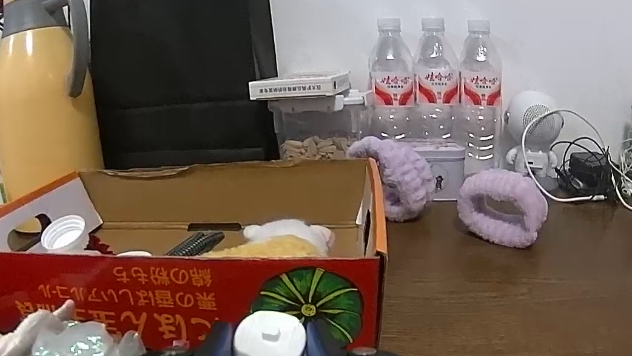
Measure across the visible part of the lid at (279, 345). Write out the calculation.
Physical size ≈ 2.0 cm
Edges: (234, 337), (304, 350)
Size in pixels = √((304 - 234)² + (350 - 337)²) = 71 px
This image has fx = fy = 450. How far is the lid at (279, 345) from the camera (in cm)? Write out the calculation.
Depth = focal length · physical size / size in pixels = 450 · 2.0 / 71 = 12.7 cm
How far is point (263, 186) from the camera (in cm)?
44.3
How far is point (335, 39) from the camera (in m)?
0.601
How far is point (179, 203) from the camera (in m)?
0.469
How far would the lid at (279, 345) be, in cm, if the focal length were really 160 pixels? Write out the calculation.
Depth = focal length · physical size / size in pixels = 160 · 2.0 / 71 = 4.5 cm
